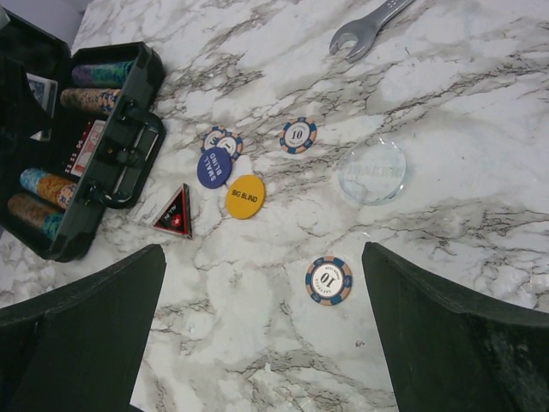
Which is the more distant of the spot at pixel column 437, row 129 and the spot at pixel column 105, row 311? My answer is the spot at pixel column 437, row 129.
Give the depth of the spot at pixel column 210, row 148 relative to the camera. About 0.38 m.
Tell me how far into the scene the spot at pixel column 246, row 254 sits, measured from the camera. About 0.33 m from the camera.
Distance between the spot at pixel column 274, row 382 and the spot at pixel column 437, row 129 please About 0.25 m apart.
